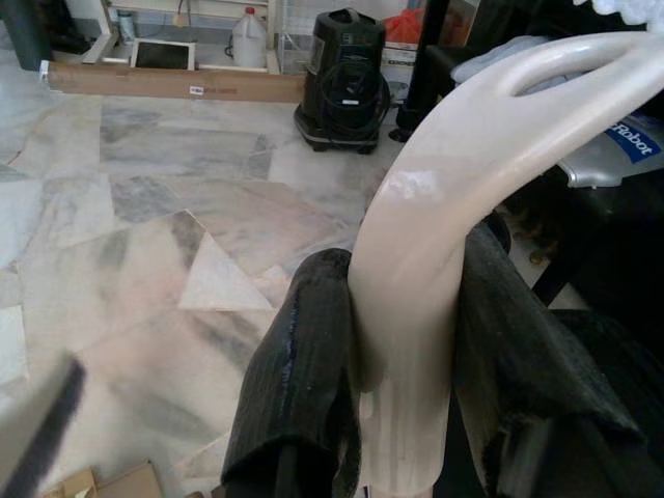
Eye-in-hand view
Along the viewing direction, how far away is point <128, 472> in centimeters? Answer in JSON.
=> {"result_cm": 65.8}
Between point <259, 218> and point <128, 472>, how far is it in centimeters? Answer in JSON.
=> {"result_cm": 65.5}
How much distance lies between point <365, 344> and point <102, 191>, point to point in centimeters? Answer in JSON.
=> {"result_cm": 124.5}
point <113, 455> vs point <259, 218>, which is further away
Answer in JSON.
=> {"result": "point <259, 218>"}
What is the distance between the camera and point <202, 279> in centimeters? Answer in JSON.
=> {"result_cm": 96.0}
